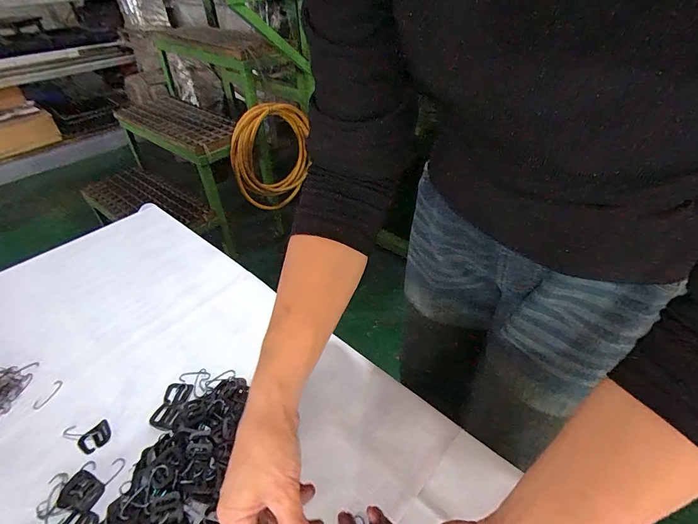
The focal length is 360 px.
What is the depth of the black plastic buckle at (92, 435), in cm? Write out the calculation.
Edge pixels: (80, 449), (110, 426)
Physical span ≈ 4.1 cm
Apparent span = sqrt((110 - 80)^2 + (449 - 426)^2) = 38 px
Depth = focal length * physical span / apparent span = 360 * 4.1 / 38 = 38.8 cm
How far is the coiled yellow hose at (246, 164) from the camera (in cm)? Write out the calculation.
Edge pixels: (269, 102), (269, 210)
Physical span ≈ 41.1 cm
Apparent span = 210 - 102 = 108 px
Depth = focal length * physical span / apparent span = 360 * 41.1 / 108 = 137.0 cm
